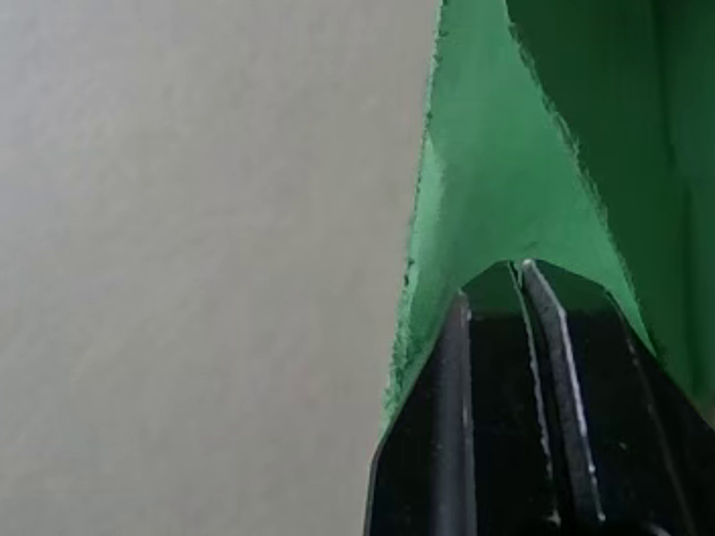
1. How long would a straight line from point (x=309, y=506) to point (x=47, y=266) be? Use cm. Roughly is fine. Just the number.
6
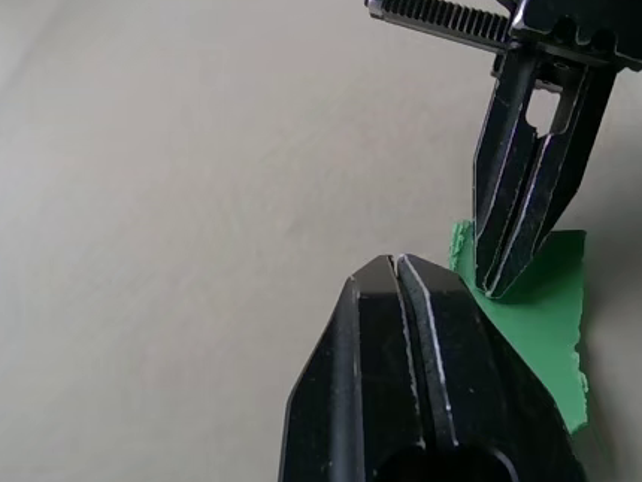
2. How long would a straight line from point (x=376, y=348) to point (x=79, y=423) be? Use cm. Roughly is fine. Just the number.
13
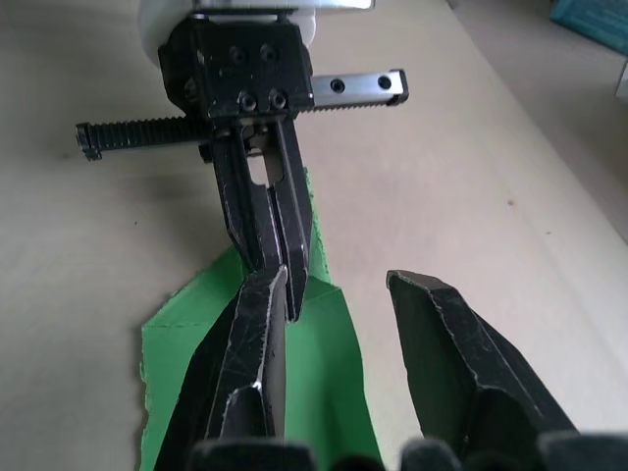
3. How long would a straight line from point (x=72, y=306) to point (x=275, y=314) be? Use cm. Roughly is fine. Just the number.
9
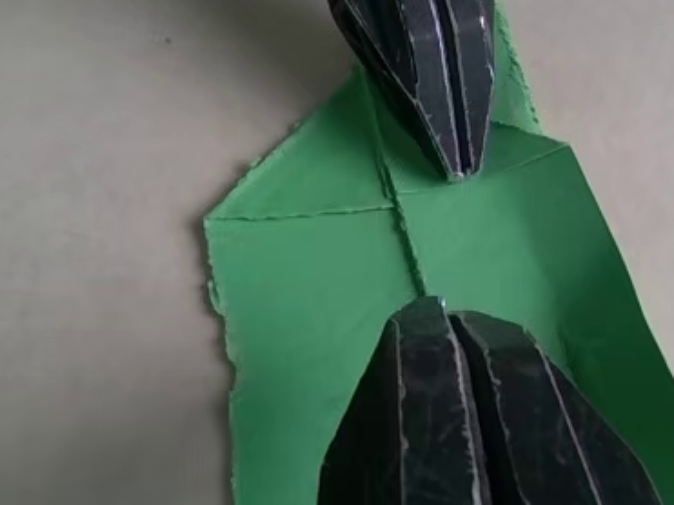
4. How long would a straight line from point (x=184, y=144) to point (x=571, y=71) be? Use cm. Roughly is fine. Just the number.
8
